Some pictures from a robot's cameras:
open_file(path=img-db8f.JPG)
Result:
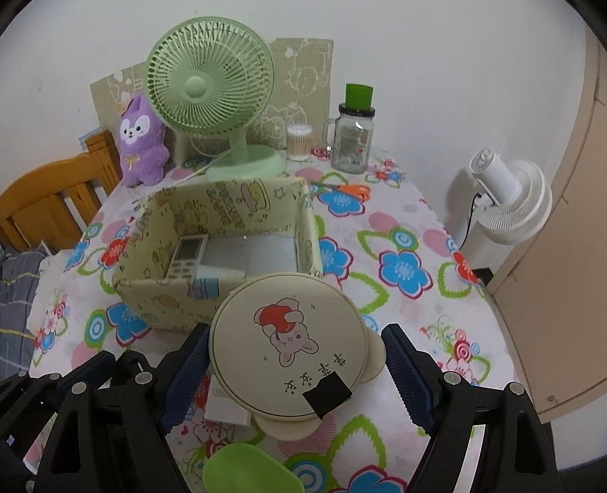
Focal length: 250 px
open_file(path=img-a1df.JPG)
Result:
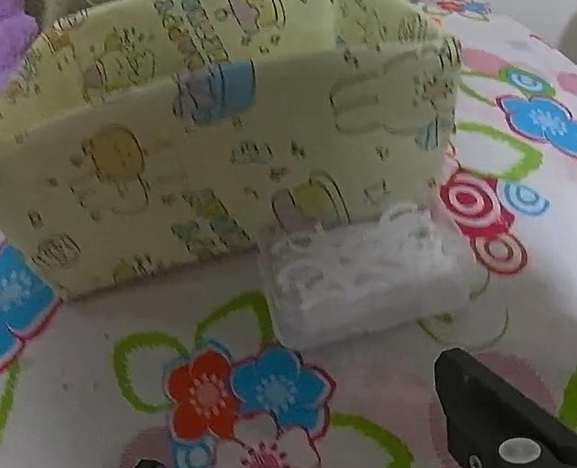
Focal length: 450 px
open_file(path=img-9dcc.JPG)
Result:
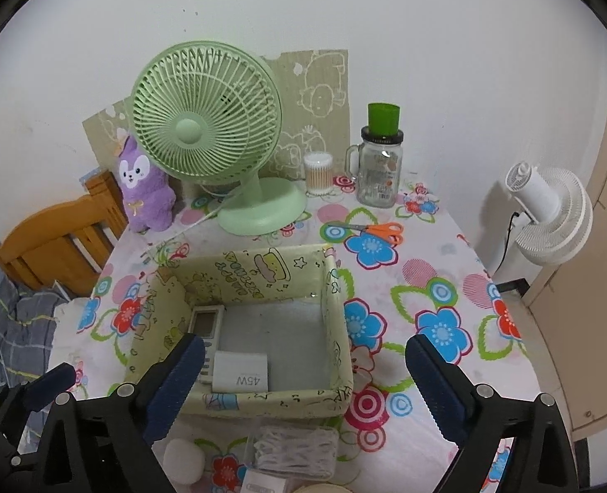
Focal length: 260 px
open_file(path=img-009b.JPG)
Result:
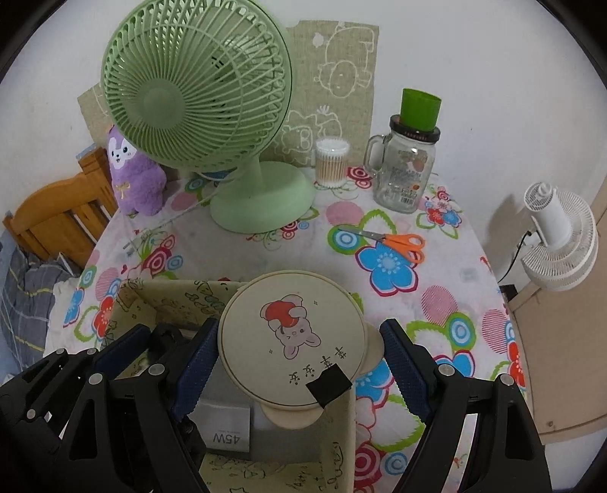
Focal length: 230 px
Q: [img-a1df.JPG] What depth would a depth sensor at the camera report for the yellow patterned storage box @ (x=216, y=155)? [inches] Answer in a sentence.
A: The yellow patterned storage box @ (x=216, y=155) appears at a camera distance of 6.5 inches.
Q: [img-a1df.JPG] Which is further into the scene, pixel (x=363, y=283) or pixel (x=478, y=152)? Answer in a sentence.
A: Between pixel (x=363, y=283) and pixel (x=478, y=152), the one lying at greater depth is pixel (x=478, y=152).
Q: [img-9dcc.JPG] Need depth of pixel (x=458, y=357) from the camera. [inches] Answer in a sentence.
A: As far as I can tell, pixel (x=458, y=357) is 9.5 inches from the camera.
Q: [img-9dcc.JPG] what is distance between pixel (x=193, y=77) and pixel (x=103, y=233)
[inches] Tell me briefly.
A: The distance from pixel (x=193, y=77) to pixel (x=103, y=233) is 23.9 inches.
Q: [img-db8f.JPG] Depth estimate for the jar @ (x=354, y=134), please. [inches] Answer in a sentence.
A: In camera coordinates, the jar @ (x=354, y=134) has a depth of 17.2 inches.
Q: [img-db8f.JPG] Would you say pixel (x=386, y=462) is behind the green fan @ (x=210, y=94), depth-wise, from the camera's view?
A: No.
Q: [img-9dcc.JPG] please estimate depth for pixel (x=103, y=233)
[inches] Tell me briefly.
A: Pixel (x=103, y=233) appears at a camera distance of 22.7 inches.
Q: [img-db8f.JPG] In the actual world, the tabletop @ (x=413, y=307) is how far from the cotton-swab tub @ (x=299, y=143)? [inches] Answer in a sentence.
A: Measured point to point, the tabletop @ (x=413, y=307) and the cotton-swab tub @ (x=299, y=143) are 15.7 inches apart.
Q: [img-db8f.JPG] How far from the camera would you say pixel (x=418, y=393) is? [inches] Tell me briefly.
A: The distance between the lens and pixel (x=418, y=393) is 2.7 inches.
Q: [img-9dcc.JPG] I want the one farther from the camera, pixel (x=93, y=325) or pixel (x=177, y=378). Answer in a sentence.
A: In terms of distance to the camera, between pixel (x=93, y=325) and pixel (x=177, y=378) the larger belongs to pixel (x=93, y=325).
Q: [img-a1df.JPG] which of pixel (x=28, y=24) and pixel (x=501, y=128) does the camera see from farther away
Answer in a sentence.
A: Between pixel (x=501, y=128) and pixel (x=28, y=24), the one that lies farther from the camera is pixel (x=28, y=24).
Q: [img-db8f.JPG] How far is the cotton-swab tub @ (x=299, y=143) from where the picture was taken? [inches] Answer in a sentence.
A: The estimated depth of the cotton-swab tub @ (x=299, y=143) from the camera is 19.8 inches.
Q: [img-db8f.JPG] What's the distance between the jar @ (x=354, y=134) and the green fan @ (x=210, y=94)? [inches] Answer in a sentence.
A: The green fan @ (x=210, y=94) lies at a distance from the jar @ (x=354, y=134) of about 10.8 inches.
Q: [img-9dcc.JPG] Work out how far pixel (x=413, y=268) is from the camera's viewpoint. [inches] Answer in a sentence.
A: As far as I can tell, pixel (x=413, y=268) is 13.6 inches from the camera.
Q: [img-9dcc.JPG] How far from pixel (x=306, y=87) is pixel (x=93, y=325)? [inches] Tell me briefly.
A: Between pixel (x=93, y=325) and pixel (x=306, y=87), the distance is 23.0 inches.
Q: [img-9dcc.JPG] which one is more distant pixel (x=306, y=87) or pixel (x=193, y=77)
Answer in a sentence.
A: Between pixel (x=306, y=87) and pixel (x=193, y=77), the object deeper in the scene is pixel (x=306, y=87).
